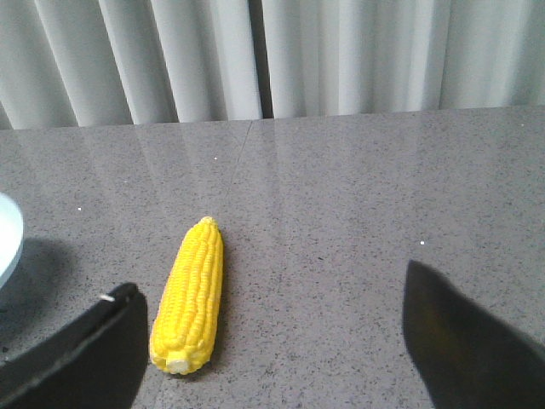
[request] Estimate the corn's real width, not how big it looks in the image. Use centimetres. A rough figure will do. Just the number.
[reply] 5
[request] How far is the corn from where the picture was taken? Use centimetres. A rough figure will do. Just the number.
[reply] 34
